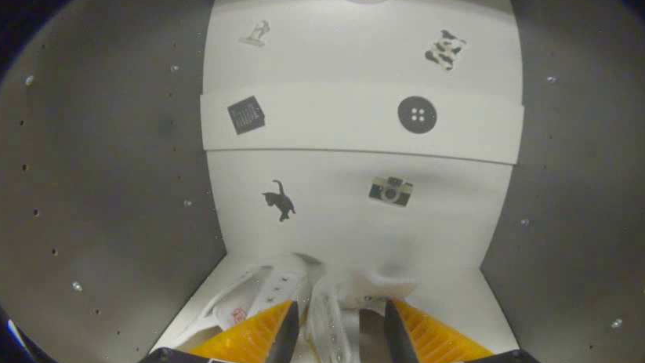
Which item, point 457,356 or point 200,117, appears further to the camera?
point 200,117

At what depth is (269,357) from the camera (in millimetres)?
76

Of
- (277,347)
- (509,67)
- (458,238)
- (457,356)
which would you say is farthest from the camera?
(458,238)

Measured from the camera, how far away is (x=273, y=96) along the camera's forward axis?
225 mm

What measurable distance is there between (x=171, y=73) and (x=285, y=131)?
0.447ft

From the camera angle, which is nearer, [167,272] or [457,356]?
[457,356]

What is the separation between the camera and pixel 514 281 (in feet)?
0.567

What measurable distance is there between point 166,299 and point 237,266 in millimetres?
111

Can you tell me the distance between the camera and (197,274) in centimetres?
23.6

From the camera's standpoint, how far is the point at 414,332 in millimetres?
91

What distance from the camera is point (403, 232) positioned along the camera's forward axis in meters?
0.251

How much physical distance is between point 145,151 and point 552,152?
1.119 feet

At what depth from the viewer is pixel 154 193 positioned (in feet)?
0.608

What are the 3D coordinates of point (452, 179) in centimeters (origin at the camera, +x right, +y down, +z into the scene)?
(12.5, -0.5, 22.2)

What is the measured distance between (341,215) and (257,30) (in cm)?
24.0

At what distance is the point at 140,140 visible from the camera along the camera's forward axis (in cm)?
16.5

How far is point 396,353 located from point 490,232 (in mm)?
213

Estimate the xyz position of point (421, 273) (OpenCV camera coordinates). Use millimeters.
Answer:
(116, 122, 262)

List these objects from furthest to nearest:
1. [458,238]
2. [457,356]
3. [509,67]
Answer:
[458,238] > [509,67] > [457,356]

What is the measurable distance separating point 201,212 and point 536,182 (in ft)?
1.109

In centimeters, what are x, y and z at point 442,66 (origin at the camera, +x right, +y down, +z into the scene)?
(10.6, -12.5, 19.0)

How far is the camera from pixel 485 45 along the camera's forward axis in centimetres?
17.3

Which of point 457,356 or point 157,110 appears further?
point 157,110
